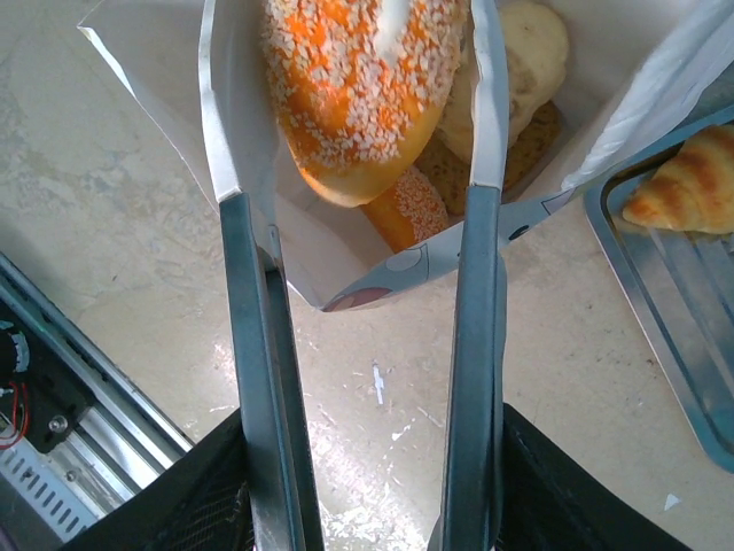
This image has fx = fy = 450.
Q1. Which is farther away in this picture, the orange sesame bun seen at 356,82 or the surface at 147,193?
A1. the surface at 147,193

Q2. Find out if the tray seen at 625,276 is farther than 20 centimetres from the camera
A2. yes

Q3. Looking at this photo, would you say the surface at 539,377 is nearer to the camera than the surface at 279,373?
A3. no

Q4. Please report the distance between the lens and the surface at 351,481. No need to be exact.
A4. about 38 centimetres

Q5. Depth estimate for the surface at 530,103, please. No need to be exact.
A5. about 26 centimetres

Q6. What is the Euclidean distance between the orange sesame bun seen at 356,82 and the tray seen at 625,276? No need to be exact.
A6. about 32 centimetres

